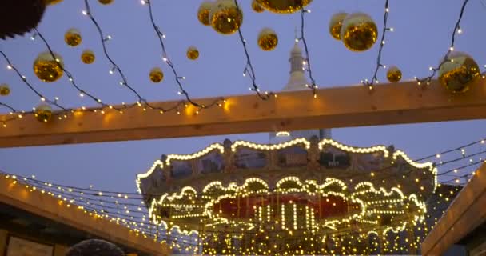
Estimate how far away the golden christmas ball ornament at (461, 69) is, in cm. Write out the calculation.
Edge pixels: (471, 56), (444, 88)
Real size ≈ 28.5 cm
Apparent size = sqrt((471 - 444)^2 + (88 - 56)^2) = 42 px
Focal length ≈ 520 px
Distance from the camera = focal length * real size / apparent size = 520 * 28.5 / 42 = 352.9 cm
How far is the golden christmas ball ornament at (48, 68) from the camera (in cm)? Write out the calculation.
Edge pixels: (48, 51), (48, 82)
Real size ≈ 21.0 cm
Apparent size = 82 - 51 = 31 px
Distance from the camera = focal length * real size / apparent size = 520 * 21.0 / 31 = 352.3 cm
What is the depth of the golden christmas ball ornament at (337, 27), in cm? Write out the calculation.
Edge pixels: (342, 11), (335, 39)
Real size ≈ 17.1 cm
Apparent size = sqrt((342 - 335)^2 + (39 - 11)^2) = 29 px
Distance from the camera = focal length * real size / apparent size = 520 * 17.1 / 29 = 306.6 cm
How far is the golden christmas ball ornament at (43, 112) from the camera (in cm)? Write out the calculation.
Edge pixels: (43, 103), (43, 122)
Real size ≈ 16.1 cm
Apparent size = 122 - 103 = 19 px
Distance from the camera = focal length * real size / apparent size = 520 * 16.1 / 19 = 440.6 cm
